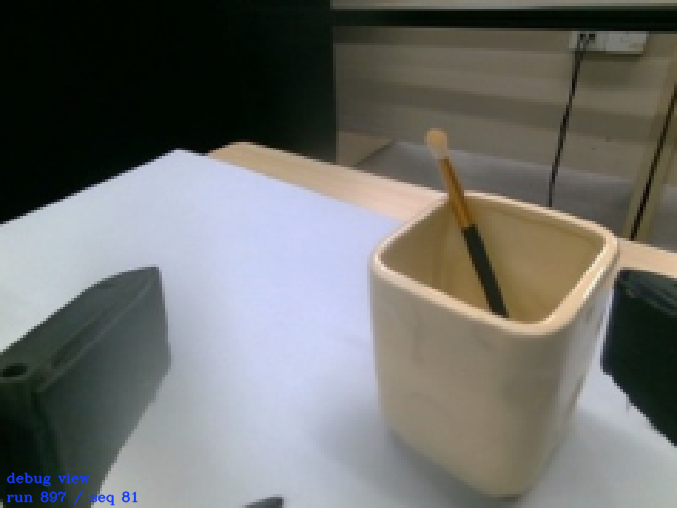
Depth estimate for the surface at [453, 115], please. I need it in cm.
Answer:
151.8
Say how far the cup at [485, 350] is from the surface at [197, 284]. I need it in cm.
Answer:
27.5
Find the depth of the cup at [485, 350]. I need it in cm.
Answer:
15.9
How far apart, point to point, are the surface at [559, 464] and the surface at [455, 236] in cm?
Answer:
12.3
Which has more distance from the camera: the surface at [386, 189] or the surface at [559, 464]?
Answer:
surface at [386, 189]
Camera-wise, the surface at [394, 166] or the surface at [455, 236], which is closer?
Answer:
surface at [455, 236]
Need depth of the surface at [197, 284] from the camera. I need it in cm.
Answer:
37.7
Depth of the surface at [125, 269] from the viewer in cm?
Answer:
40.8
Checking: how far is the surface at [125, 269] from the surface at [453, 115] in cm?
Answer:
133.5
